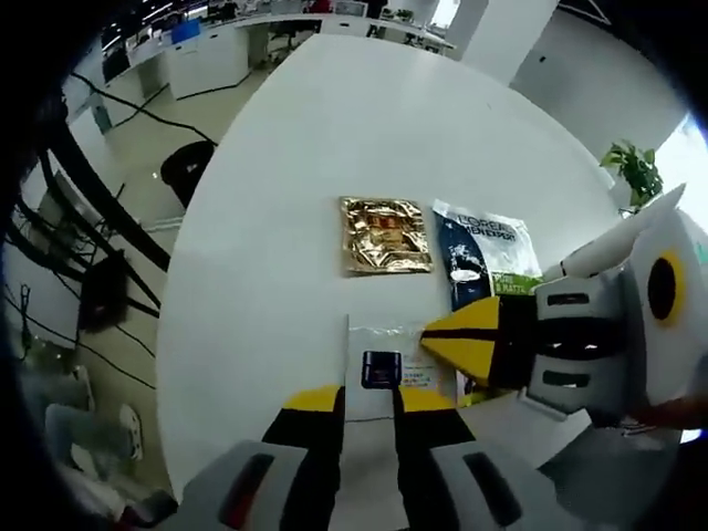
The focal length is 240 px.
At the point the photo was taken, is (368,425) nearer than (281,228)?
Yes

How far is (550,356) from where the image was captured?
84 millimetres

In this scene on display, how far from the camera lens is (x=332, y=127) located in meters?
0.20

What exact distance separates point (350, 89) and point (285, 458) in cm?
38.6

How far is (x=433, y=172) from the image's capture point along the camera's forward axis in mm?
205

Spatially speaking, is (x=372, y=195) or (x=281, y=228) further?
(x=372, y=195)

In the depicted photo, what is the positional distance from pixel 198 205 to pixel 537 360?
24.6 centimetres

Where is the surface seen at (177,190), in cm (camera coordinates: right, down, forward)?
(-88.2, -41.7, 77.5)

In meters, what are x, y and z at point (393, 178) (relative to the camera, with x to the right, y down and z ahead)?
(0.025, -0.088, 0.189)

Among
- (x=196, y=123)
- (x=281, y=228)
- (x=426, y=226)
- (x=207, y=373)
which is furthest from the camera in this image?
(x=196, y=123)

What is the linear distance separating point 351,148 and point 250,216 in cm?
11.3

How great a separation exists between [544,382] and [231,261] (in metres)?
0.19

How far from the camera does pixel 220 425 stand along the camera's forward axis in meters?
0.10

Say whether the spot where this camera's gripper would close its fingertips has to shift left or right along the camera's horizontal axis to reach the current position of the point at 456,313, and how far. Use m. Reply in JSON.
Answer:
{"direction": "right", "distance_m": 0.055}

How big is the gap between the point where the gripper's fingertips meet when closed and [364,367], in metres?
0.006

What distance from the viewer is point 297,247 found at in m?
0.15

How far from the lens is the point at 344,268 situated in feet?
0.49

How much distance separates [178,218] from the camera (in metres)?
0.89

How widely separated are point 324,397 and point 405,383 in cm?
6.0

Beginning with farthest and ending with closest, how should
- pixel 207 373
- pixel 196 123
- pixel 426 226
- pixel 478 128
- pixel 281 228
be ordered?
pixel 196 123
pixel 478 128
pixel 426 226
pixel 281 228
pixel 207 373

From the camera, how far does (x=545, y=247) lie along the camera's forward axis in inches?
8.16

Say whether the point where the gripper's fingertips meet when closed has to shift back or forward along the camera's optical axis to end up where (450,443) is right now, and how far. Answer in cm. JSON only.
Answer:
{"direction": "back", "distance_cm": 6.4}

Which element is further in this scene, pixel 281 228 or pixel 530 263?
pixel 530 263

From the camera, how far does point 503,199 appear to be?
21.7cm

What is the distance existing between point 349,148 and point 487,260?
159mm

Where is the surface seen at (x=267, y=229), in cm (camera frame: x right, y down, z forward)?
(-6.8, -3.4, 14.9)

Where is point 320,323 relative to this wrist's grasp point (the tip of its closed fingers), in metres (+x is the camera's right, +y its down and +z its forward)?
(-0.024, -0.025, 0.010)
